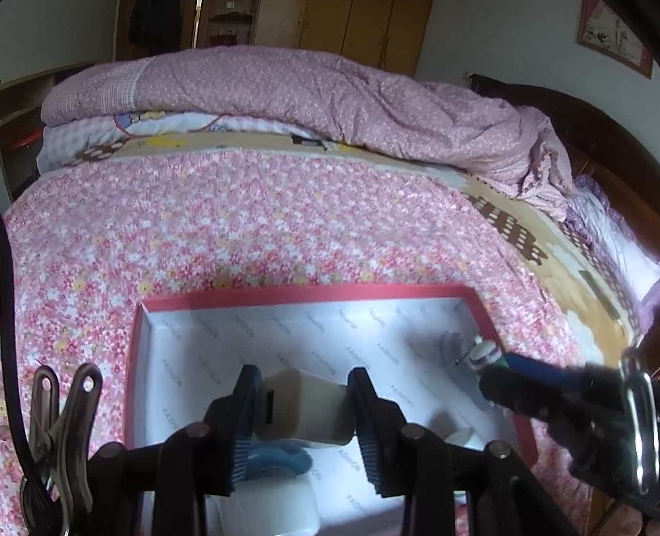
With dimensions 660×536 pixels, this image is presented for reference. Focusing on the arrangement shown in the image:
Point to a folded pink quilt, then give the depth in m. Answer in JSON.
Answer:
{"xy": [314, 94], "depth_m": 0.638}

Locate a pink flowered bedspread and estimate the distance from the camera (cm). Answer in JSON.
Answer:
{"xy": [216, 229], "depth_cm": 29.4}

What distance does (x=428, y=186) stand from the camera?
575 mm

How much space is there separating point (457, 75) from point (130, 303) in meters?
2.780

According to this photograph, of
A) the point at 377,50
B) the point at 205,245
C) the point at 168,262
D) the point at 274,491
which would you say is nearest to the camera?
the point at 274,491

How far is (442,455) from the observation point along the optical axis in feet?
0.215

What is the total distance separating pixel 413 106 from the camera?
0.667m

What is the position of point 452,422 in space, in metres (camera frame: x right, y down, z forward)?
(0.101, 0.118, 0.198)

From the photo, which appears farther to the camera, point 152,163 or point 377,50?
point 377,50

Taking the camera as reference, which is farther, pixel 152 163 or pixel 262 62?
pixel 262 62

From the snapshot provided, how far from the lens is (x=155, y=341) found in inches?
7.07

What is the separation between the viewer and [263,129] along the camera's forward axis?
0.649 meters

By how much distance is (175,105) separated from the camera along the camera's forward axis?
0.533 meters

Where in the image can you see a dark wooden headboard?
(604, 128)

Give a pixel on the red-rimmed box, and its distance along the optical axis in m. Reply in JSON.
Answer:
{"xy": [314, 296], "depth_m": 0.216}

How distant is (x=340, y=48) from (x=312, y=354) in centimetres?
293.9

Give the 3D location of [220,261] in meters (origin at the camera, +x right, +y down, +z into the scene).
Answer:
(-0.096, -0.007, 0.248)

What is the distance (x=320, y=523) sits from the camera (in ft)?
0.425

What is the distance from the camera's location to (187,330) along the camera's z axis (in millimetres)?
193

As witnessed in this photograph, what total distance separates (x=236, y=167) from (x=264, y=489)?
420 mm

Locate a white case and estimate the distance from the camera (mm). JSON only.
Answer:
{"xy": [270, 514], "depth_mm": 115}

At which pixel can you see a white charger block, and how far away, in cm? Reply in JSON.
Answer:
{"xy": [308, 411], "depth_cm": 9.0}

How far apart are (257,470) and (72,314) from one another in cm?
18.8
